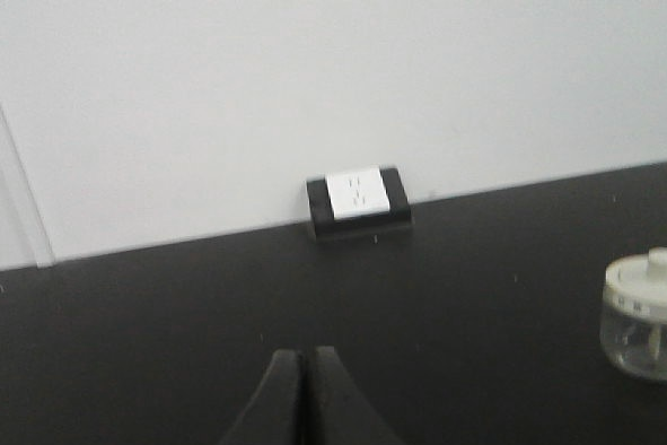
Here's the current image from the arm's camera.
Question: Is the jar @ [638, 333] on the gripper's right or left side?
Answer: Right.

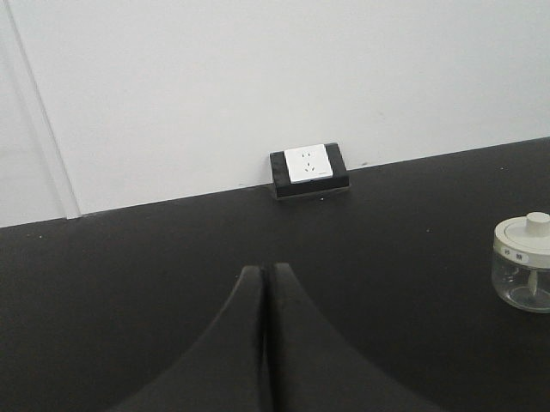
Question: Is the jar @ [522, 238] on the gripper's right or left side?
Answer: Right.

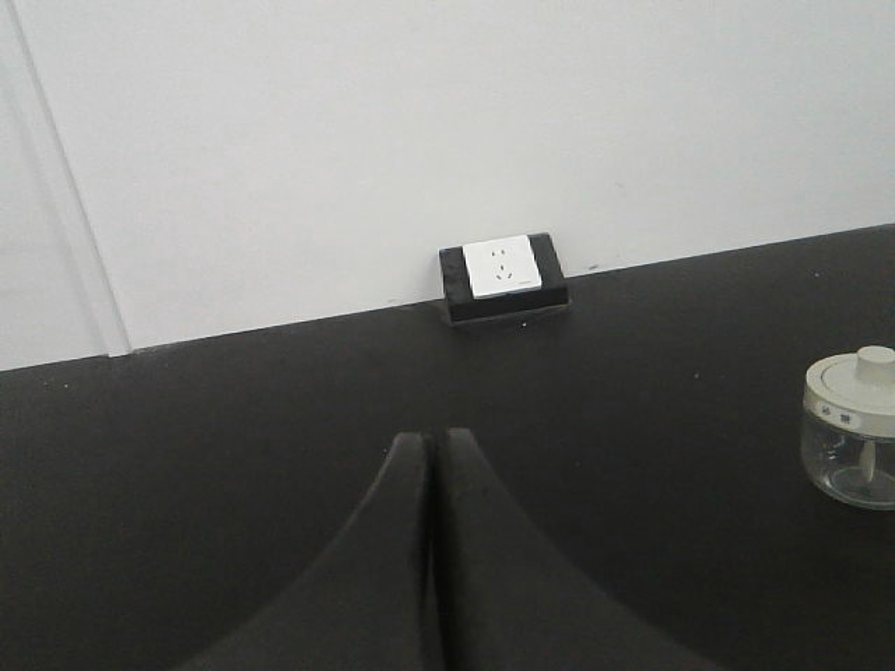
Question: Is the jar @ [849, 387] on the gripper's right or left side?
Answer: Right.

